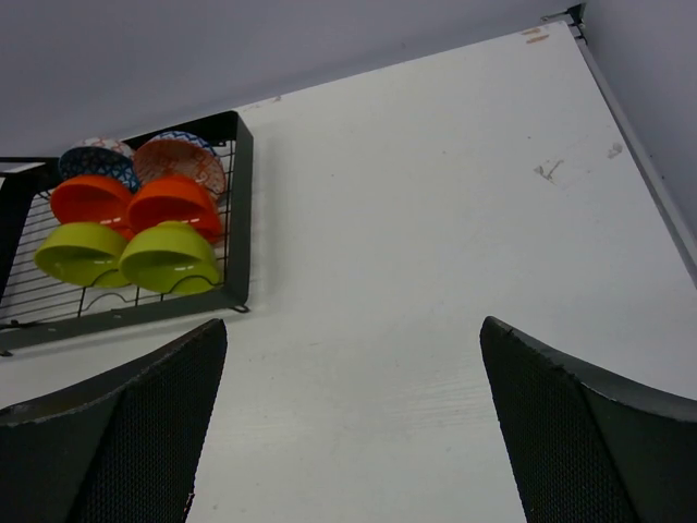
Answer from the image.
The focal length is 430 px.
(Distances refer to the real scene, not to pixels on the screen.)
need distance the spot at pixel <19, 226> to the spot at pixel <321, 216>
49.1 cm

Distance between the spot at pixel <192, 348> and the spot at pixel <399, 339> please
36.5 cm

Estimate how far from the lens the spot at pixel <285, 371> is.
48.4 cm

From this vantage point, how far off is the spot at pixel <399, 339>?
46.9 cm

